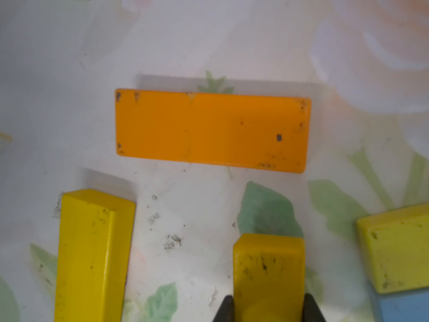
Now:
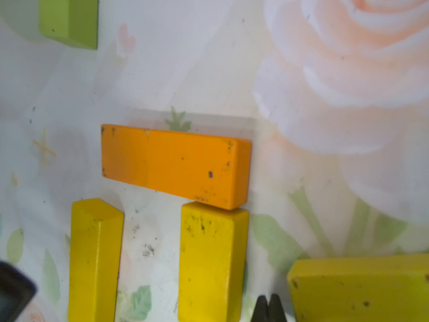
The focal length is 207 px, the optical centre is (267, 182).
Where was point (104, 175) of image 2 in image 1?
[120, 153]
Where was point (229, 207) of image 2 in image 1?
[299, 171]
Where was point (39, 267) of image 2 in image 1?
out of view
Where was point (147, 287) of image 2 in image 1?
[171, 285]
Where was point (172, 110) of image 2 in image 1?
[208, 76]
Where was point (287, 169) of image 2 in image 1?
[346, 131]
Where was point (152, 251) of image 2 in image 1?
[178, 241]
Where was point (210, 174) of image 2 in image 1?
[279, 137]
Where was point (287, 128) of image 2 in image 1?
[348, 91]
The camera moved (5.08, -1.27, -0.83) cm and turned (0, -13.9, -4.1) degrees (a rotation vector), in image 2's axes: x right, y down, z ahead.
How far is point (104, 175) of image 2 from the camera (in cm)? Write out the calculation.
Match in image 1: (120, 153)
Lens distortion: small
With the camera's turn undone = (120, 153) rotated by (0, 13.9, 4.1) degrees = (188, 149)
Shift in x = 188 − 104 = 84 px
Pixels from centre = 188 − 267 = -79 px
Depth = (focal length × move right − pixels from centre × move ahead) / shift = (207 × 5.08 − (-79) × (-0.83)) / 84 = (1051.56 − 65.57) / 84 = 985.99 / 84 = 11.7 cm
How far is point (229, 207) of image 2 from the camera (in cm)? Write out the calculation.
Match in image 1: (299, 171)
Lens distortion: small
With the camera's turn undone = (299, 171) rotated by (0, 13.9, 4.1) degrees = (354, 175)
Shift in x = 354 − 229 = 125 px
Pixels from centre = 354 − 267 = 87 px
Depth = (focal length × move right − pixels from centre × move ahead) / shift = (207 × 5.08 − 87 × (-0.83)) / 125 = (1051.56 − (-72.21)) / 125 = 1123.77 / 125 = 9.0 cm
